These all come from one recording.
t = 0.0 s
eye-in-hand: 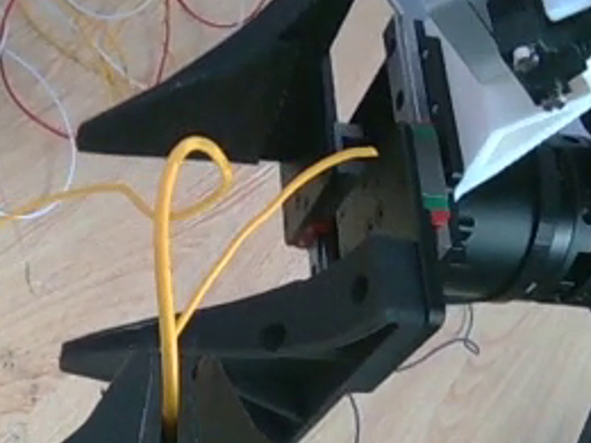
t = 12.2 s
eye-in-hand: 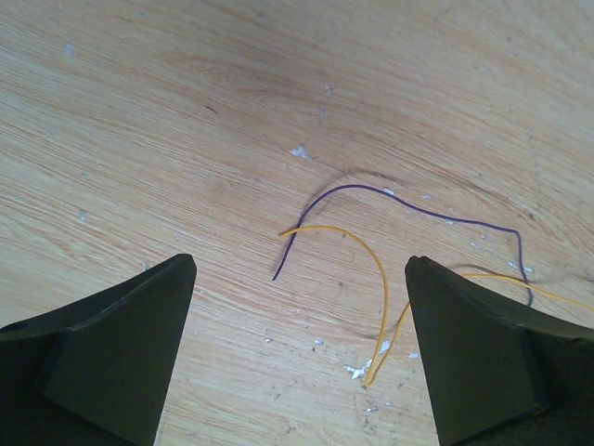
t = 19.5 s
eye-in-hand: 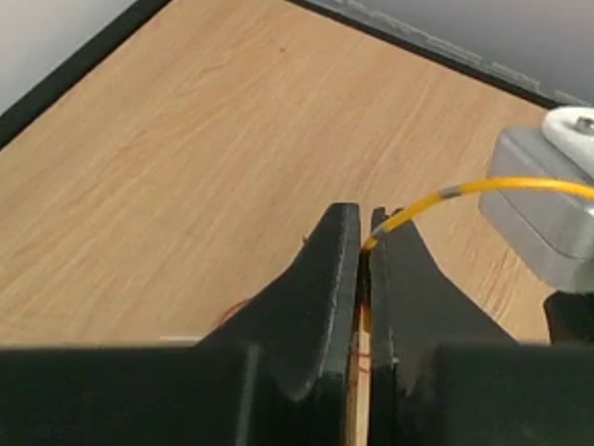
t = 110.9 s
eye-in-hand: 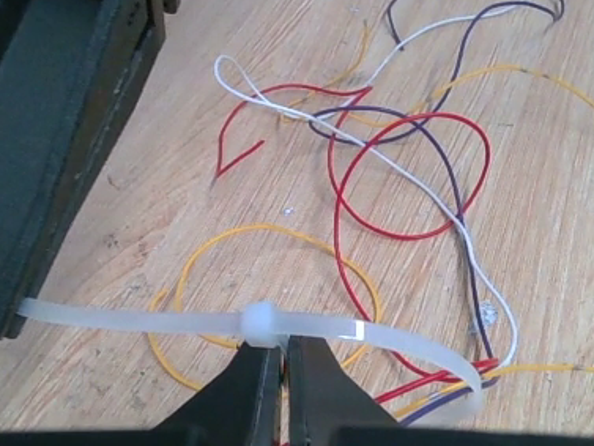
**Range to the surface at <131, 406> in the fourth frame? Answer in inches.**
9.8

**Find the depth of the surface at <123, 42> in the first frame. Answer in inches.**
20.3

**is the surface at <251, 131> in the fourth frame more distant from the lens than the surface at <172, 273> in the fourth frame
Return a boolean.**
true

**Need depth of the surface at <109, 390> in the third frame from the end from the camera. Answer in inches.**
3.4

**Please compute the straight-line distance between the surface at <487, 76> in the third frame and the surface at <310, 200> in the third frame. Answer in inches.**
10.1

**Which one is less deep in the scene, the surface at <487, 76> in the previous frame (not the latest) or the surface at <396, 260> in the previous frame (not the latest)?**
surface at <396, 260> in the previous frame (not the latest)

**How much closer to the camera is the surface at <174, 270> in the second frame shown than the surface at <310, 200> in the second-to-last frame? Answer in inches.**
18.2

